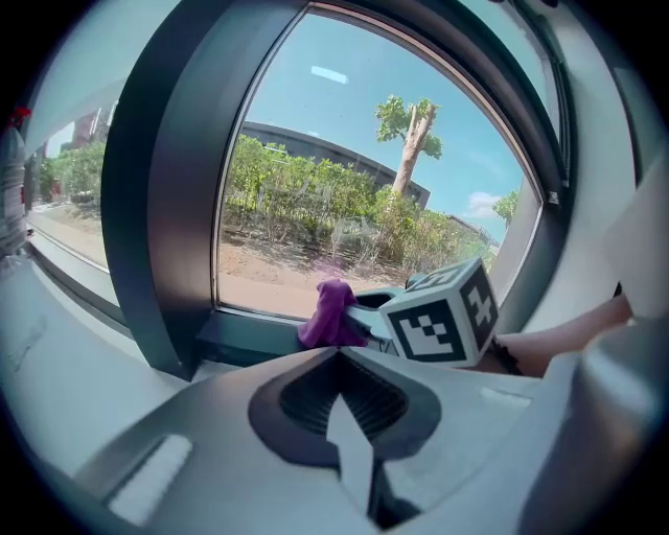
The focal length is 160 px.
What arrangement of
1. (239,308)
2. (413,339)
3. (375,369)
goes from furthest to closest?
(239,308), (413,339), (375,369)

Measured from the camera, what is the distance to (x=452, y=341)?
92 millimetres

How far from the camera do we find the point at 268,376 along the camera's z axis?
64mm

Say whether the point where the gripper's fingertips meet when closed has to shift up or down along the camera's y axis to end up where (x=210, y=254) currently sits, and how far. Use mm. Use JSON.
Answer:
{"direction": "up", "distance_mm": 75}

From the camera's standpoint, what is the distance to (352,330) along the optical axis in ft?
0.70

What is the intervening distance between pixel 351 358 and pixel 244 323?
21.8 centimetres

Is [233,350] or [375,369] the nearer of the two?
[375,369]

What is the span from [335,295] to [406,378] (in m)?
0.15

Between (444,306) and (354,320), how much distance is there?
0.12 m

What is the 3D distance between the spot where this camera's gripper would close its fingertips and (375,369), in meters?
0.04

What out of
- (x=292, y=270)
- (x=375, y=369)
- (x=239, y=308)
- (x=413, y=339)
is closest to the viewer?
(x=375, y=369)

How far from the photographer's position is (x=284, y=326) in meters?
0.26

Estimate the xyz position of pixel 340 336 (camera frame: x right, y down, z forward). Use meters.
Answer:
(0.005, 0.100, 0.224)

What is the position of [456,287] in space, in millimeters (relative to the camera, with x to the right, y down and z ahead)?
(75, 11, 85)

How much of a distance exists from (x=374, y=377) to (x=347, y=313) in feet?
0.45

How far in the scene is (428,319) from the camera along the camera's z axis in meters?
0.10

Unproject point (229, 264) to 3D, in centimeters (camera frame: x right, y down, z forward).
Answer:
(-55.2, -2.6, 72.1)

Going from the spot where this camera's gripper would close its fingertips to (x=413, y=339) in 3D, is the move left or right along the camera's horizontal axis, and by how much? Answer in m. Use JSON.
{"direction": "right", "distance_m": 0.053}

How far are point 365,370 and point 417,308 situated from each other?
0.06 metres

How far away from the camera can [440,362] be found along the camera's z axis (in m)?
0.10

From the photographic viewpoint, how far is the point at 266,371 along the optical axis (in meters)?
0.07

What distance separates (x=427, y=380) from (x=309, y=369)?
0.06m

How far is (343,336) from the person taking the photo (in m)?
0.23

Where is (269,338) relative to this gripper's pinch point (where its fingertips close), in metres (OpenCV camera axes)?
(-0.116, 0.056, 0.120)

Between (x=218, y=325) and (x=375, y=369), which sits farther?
(x=218, y=325)

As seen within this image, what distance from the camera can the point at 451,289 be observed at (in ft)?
0.28

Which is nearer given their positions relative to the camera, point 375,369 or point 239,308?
point 375,369
